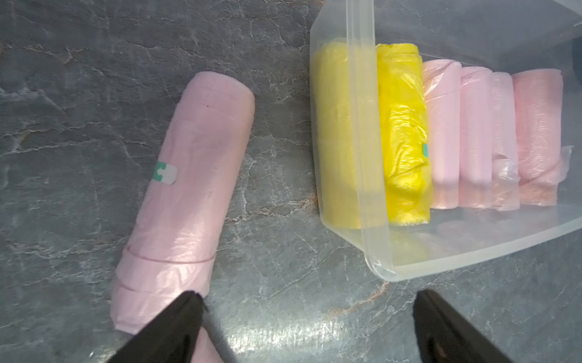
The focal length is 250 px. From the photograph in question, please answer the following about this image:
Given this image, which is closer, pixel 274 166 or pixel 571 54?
pixel 274 166

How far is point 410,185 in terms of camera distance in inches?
7.59

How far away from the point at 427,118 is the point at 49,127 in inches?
10.77

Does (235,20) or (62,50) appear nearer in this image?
(62,50)

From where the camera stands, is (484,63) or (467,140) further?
(484,63)

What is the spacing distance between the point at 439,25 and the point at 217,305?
355mm

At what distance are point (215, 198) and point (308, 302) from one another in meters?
0.130

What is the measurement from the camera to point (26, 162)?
15.6 centimetres

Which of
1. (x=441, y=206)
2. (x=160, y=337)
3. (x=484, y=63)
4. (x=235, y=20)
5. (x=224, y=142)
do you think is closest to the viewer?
(x=160, y=337)

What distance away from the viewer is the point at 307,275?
8.79 inches

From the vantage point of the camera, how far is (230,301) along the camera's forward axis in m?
0.201

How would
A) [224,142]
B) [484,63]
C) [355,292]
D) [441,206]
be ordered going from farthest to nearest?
[484,63] > [355,292] > [441,206] > [224,142]

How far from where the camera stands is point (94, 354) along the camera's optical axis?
0.173 m

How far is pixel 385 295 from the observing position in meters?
0.254

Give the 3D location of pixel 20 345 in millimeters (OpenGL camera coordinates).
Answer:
(-158, -89, -160)

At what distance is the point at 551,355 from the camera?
36.7 centimetres

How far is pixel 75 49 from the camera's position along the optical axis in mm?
161

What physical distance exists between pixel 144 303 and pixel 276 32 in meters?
0.202

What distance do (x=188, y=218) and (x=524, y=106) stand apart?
336mm

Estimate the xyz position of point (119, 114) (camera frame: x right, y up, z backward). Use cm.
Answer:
(-11.6, 4.3, -17.1)

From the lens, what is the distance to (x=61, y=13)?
0.519ft

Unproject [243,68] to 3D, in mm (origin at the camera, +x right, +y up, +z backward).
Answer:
(-38, 87, -198)

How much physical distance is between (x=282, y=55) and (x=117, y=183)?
154 millimetres
